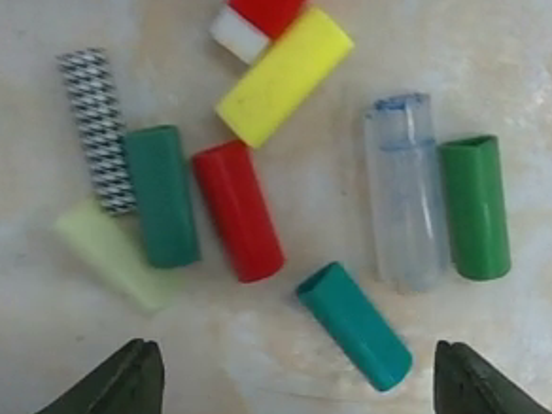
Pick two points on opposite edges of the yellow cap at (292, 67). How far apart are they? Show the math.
True span ≈ 3.1 cm
Edge pixels: (231, 131), (336, 22)
Span in the image = √((336 − 231)² + (131 − 22)²) = 151 px
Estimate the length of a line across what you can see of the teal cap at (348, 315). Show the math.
True span ≈ 3.2 cm
Edge pixels: (313, 274), (403, 378)
Span in the image = √((403 − 313)² + (378 − 274)²) = 138 px
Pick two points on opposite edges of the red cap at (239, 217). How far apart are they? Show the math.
True span ≈ 3.0 cm
Edge pixels: (216, 147), (260, 277)
Span in the image = √((260 − 216)² + (277 − 147)²) = 137 px
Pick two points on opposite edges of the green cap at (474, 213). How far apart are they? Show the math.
True span ≈ 3.1 cm
Edge pixels: (467, 138), (482, 281)
Span in the image = √((482 − 467)² + (281 − 138)²) = 144 px
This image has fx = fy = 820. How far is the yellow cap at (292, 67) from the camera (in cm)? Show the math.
Distance from the camera = focal length × true span ÷ span in the image = 820 × 3.1 ÷ 151 = 16.8 cm
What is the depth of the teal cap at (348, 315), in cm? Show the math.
Distance from the camera = focal length × true span ÷ span in the image = 820 × 3.2 ÷ 138 = 19.0 cm
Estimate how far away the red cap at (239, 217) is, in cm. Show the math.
Distance from the camera = focal length × true span ÷ span in the image = 820 × 3.0 ÷ 137 = 18.0 cm
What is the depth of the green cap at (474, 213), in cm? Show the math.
Distance from the camera = focal length × true span ÷ span in the image = 820 × 3.1 ÷ 144 = 17.7 cm
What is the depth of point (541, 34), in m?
0.174
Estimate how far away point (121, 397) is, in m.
0.114
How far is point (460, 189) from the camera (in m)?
0.175
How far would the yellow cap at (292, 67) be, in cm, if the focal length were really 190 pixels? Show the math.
Distance from the camera = focal length × true span ÷ span in the image = 190 × 3.1 ÷ 151 = 3.9 cm
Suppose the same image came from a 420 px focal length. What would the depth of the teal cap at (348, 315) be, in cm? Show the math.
Distance from the camera = focal length × true span ÷ span in the image = 420 × 3.2 ÷ 138 = 9.7 cm
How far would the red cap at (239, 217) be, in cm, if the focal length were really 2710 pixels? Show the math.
Distance from the camera = focal length × true span ÷ span in the image = 2710 × 3.0 ÷ 137 = 59.3 cm
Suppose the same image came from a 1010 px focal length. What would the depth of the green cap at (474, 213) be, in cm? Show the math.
Distance from the camera = focal length × true span ÷ span in the image = 1010 × 3.1 ÷ 144 = 21.7 cm
